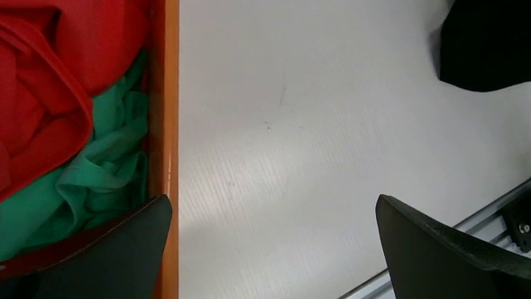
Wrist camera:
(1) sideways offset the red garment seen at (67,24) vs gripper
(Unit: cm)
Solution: 10.0 to the left
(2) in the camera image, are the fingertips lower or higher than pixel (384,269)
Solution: higher
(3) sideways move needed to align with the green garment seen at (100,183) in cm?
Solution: 9.7 to the left
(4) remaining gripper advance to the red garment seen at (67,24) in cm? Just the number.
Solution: 7.7
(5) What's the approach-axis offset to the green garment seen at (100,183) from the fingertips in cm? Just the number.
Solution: 3.4
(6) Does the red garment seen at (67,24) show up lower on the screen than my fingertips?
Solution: no
